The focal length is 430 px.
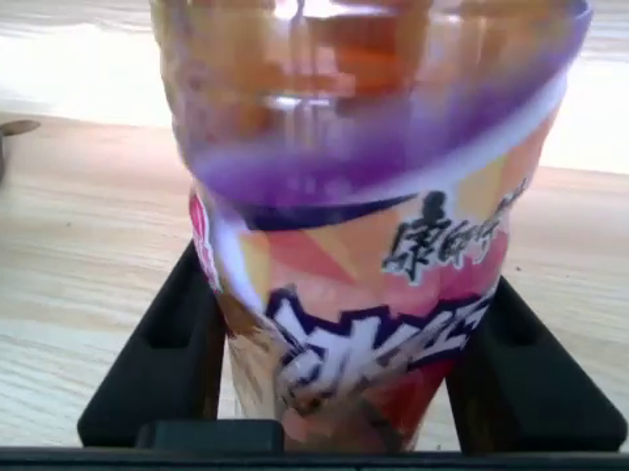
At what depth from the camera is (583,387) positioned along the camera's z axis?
72 mm

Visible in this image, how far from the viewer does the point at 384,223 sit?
0.065 meters

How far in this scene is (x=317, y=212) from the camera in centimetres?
6.5

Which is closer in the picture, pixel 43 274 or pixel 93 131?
pixel 43 274

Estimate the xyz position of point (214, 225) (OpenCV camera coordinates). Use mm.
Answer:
(-17, -2, 73)

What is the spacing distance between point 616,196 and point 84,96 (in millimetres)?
512

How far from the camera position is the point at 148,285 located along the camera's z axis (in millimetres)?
250

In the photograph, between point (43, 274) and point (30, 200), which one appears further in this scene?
point (30, 200)

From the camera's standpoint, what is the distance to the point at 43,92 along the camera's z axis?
0.472 meters

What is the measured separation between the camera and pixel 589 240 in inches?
11.47

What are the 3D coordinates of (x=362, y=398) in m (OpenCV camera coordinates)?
(0.009, 0.031, 0.083)

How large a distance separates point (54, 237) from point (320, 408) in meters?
0.275

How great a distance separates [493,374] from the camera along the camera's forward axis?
0.076 meters

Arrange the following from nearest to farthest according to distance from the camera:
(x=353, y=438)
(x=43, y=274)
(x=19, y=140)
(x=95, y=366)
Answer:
(x=353, y=438) < (x=95, y=366) < (x=43, y=274) < (x=19, y=140)

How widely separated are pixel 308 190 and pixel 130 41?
1.429ft

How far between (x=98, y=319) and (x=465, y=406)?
203 mm

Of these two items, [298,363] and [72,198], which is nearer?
[298,363]

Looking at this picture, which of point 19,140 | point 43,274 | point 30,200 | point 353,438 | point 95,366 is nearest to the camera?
point 353,438

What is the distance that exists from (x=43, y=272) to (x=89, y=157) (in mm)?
171

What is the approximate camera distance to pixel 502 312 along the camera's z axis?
9.1 centimetres

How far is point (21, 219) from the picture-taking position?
308 mm

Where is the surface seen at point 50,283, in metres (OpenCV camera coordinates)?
(-0.158, 0.029, 0.251)
